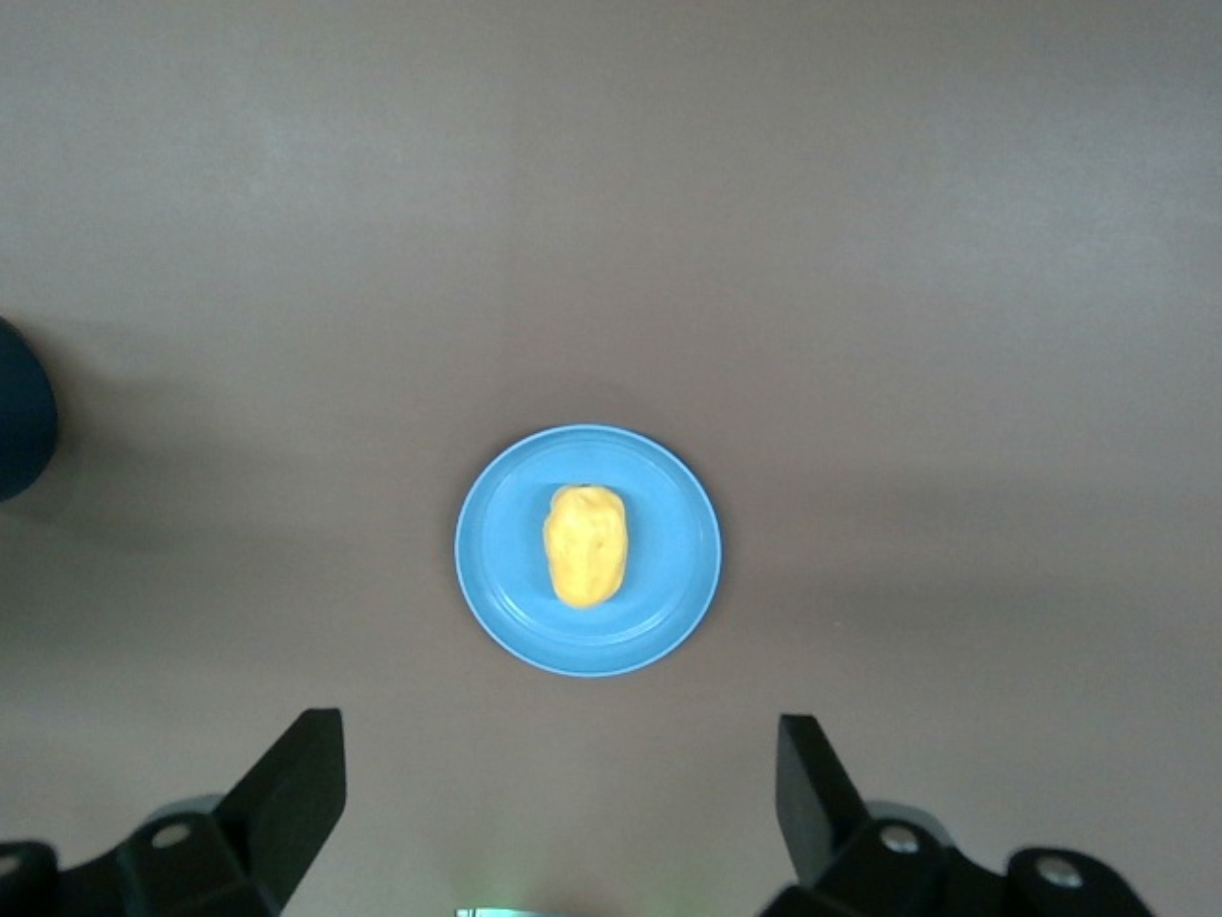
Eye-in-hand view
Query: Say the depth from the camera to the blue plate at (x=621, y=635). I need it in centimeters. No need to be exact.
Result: 58 centimeters.
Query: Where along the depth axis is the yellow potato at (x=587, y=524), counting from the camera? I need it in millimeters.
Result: 515 millimeters.
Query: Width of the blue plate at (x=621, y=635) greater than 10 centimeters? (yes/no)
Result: Yes.
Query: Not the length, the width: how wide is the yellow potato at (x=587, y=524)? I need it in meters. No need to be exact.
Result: 0.06 meters.
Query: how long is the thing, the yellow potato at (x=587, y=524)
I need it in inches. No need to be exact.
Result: 3 inches.
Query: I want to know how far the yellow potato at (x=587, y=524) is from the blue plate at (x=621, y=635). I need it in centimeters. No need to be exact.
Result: 12 centimeters.
